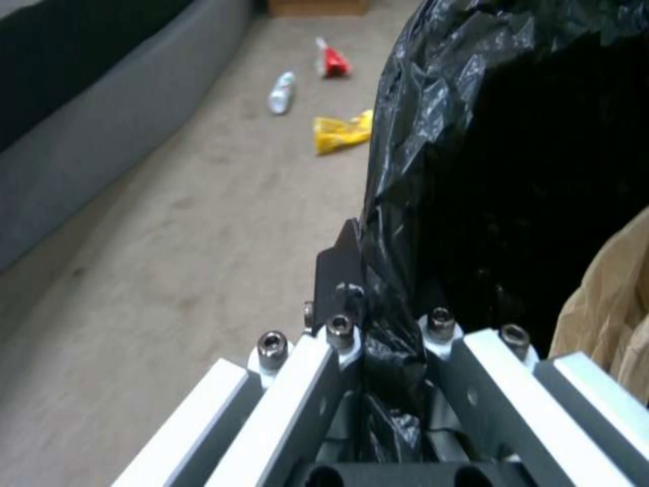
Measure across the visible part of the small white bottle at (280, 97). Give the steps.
Actual size ≈ 12.4 cm
Endpoints: (275, 113), (289, 71)
Apparent size = sqrt((289 - 275)^2 + (113 - 71)^2) = 44 px
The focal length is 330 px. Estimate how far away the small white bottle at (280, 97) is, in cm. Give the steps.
Distance from the camera = focal length * actual size / apparent size = 330 * 12.4 / 44 = 93.0 cm
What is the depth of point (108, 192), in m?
0.752
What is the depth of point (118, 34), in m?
0.691
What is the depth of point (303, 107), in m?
0.924
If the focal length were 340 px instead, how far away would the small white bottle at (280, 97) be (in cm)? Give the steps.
Distance from the camera = focal length * actual size / apparent size = 340 * 12.4 / 44 = 95.8 cm
